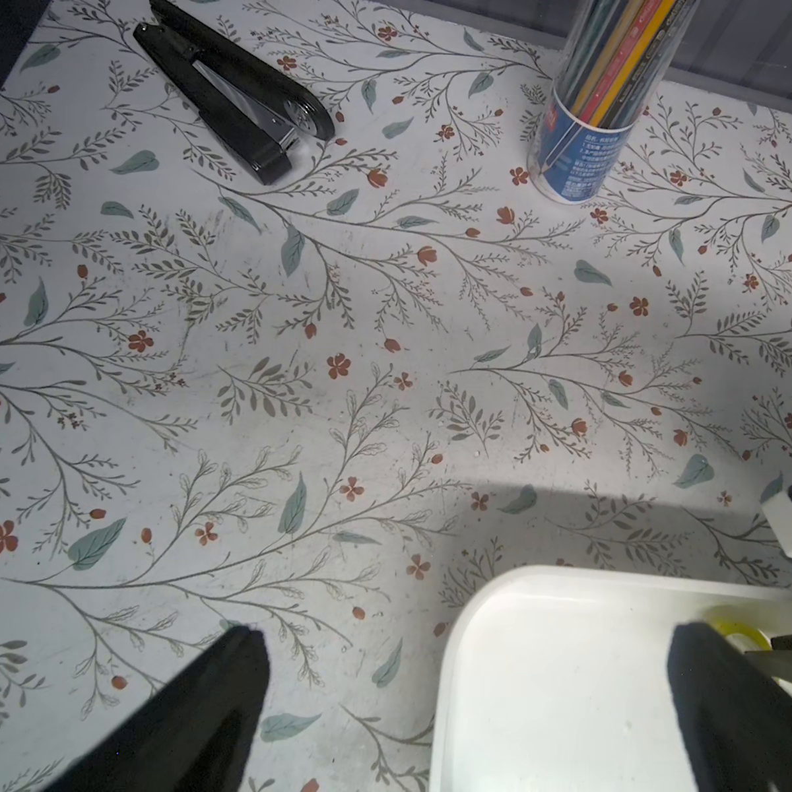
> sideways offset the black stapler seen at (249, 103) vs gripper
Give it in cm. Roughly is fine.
left: 16
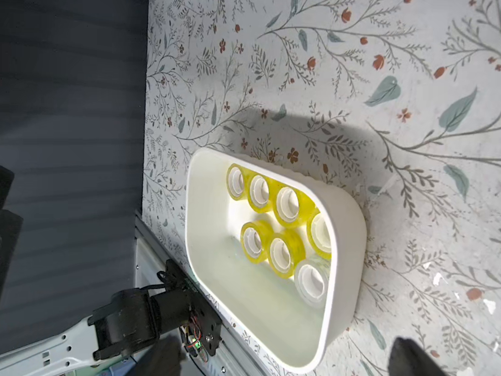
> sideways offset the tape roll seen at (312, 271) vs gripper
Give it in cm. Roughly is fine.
right: 2
